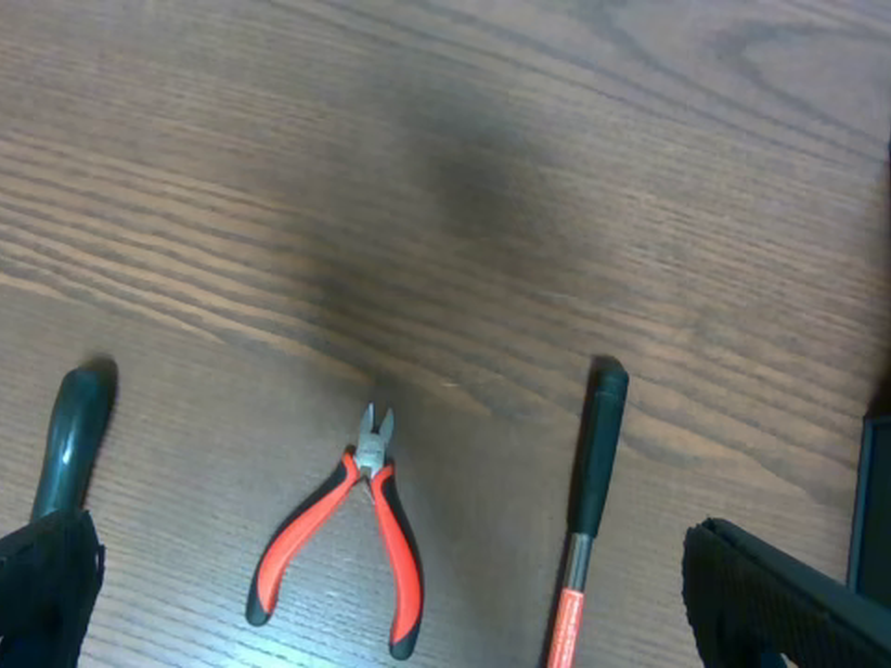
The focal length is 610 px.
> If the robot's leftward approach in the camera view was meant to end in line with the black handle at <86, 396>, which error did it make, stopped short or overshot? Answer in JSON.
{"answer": "stopped short"}
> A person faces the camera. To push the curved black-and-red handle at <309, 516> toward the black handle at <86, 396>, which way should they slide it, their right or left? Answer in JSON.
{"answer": "right"}
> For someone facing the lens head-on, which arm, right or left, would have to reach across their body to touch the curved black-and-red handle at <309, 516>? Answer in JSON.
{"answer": "left"}
